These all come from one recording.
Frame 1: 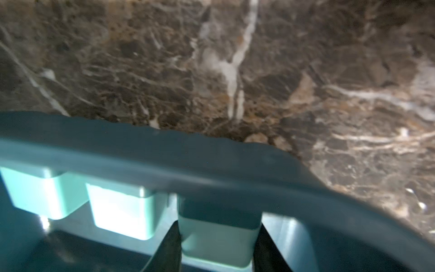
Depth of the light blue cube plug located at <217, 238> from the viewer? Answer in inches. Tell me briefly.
Estimated at 2.9in.

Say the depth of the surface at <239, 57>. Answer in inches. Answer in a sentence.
The surface at <239, 57> sits about 3.2in away.

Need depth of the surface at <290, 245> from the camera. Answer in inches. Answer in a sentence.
Its depth is about 4.3in.

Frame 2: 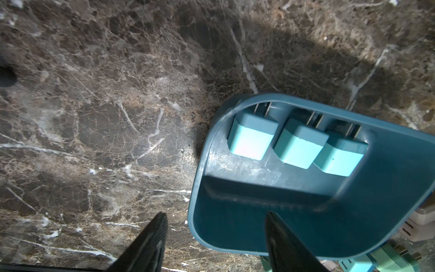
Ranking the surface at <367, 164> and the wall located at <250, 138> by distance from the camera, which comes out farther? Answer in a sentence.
The surface at <367, 164> is deeper.

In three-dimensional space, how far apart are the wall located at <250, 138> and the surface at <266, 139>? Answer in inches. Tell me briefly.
Roughly 0.7in.

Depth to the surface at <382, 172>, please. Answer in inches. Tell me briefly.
Close to 7.3in.

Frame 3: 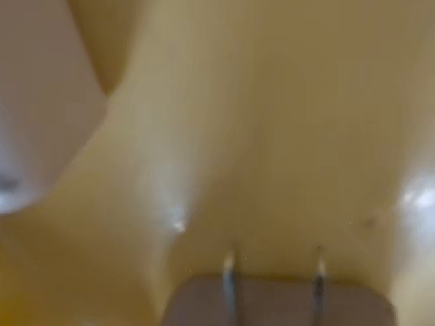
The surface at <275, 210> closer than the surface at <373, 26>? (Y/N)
N

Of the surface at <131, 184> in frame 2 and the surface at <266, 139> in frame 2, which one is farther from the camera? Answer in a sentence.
That's the surface at <131, 184> in frame 2.

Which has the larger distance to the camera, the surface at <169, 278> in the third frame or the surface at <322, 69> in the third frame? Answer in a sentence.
The more distant is the surface at <169, 278> in the third frame.

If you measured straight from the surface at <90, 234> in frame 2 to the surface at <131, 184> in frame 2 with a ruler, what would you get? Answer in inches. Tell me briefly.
Approximately 4.4in.

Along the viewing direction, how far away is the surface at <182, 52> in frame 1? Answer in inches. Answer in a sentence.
The camera is 3.3in from the surface at <182, 52> in frame 1.

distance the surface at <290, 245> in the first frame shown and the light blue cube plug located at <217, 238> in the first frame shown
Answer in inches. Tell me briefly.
About 2.7in.

